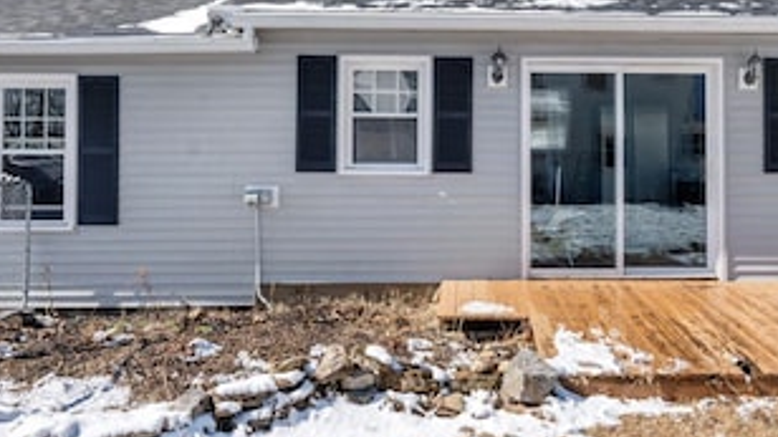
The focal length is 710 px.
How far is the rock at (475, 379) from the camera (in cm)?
431.6
